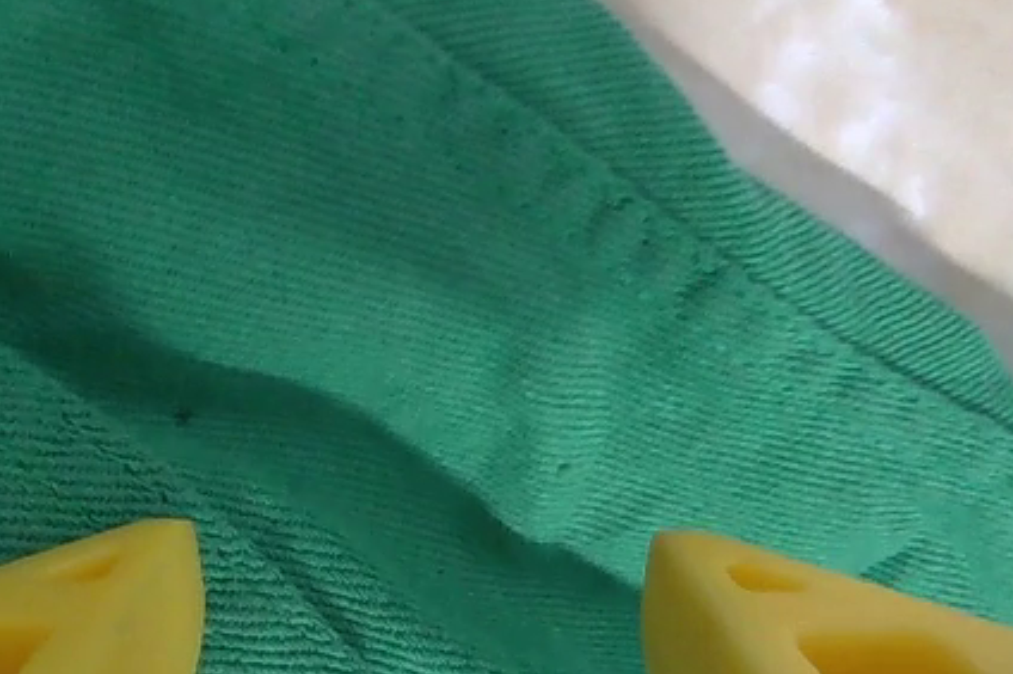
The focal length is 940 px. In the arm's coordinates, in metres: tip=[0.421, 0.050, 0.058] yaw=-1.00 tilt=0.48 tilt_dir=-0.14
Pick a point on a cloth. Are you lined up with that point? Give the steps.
Cloth: pixel (144, 166)
Going straight down, the gripper lands at: (358, 477)
Error right in the picture: about -0.025 m
Error up in the picture: about 0.039 m
Picture right, in the arm's axes = (cos(yaw), sin(yaw)) = (cos(-1.00), sin(-1.00)) = (0.540, -0.841)
Picture up, in the arm's axes = (-sin(yaw), cos(yaw)) = (0.841, 0.540)
Move = error right * picture right + error up * picture up = -0.025 * (0.540, -0.841) + 0.039 * (0.841, 0.540) = (0.019, 0.042) m
New position = tip + move = (0.421, 0.050) + (0.019, 0.042) = (0.440, 0.092) m
Distance to move = sqrt(0.019^2 + 0.042^2) = 0.046 m
Lined up (within 0.02 m)? 0.046 >= 0.02, so no
